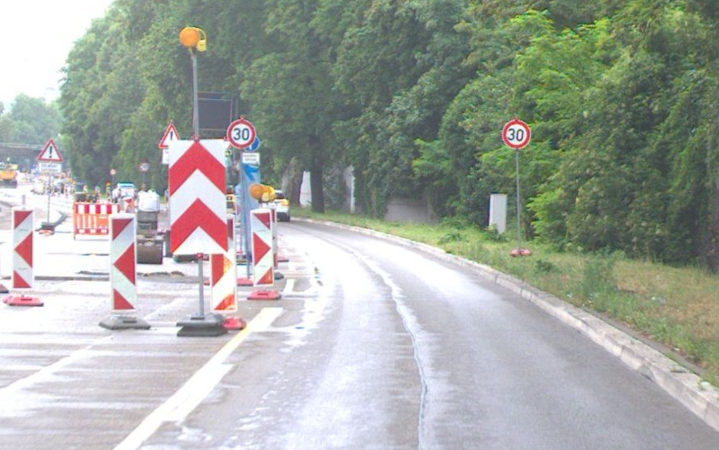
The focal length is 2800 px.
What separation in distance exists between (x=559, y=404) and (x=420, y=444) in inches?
136

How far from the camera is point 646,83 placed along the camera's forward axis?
2453 inches

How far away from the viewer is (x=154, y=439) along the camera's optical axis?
55.1 feet

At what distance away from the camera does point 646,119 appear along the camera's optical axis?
2436 inches

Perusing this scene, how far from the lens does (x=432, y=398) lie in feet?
66.4

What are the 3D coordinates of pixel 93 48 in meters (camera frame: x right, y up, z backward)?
(-2.74, 1.80, -29.08)

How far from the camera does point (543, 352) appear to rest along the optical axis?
86.8ft

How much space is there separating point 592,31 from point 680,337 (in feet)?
127

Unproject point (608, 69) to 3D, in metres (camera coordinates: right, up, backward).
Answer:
(5.76, 3.58, -64.71)

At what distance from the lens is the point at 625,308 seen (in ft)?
108

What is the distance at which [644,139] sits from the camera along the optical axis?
62091 mm

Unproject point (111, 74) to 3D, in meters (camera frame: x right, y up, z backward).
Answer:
(-2.60, 1.57, -29.70)

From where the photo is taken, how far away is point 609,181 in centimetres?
6219

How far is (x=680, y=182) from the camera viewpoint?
199 ft
